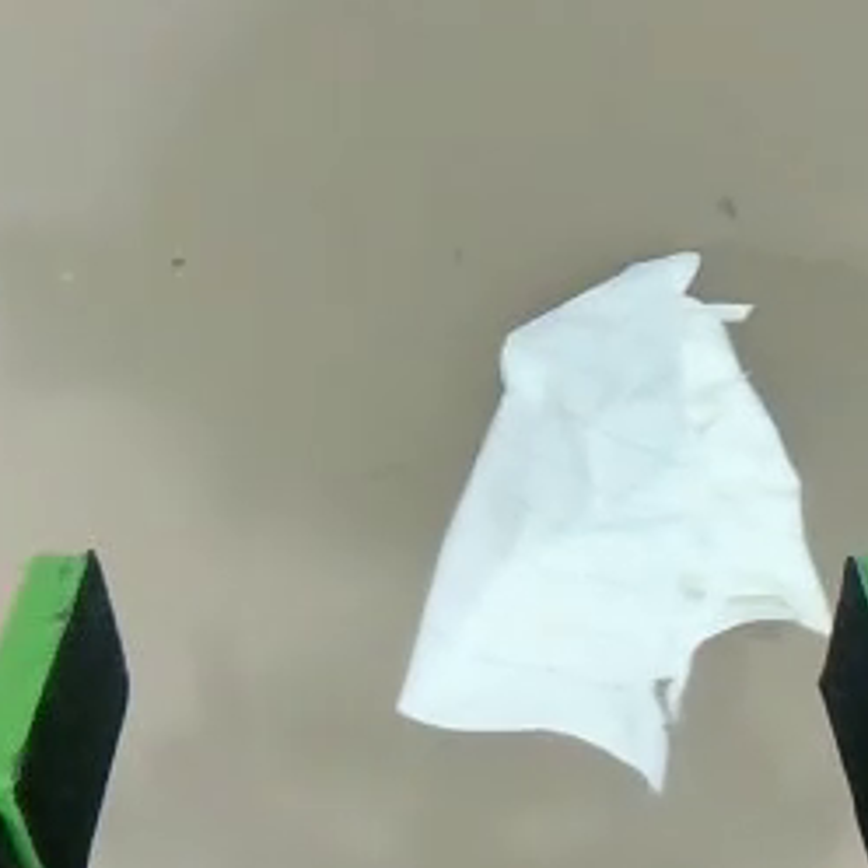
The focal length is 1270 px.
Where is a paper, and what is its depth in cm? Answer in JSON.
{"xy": [565, 502], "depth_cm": 20.6}
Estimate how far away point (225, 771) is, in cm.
23.9
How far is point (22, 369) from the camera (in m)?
0.202
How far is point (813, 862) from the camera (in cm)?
25.6
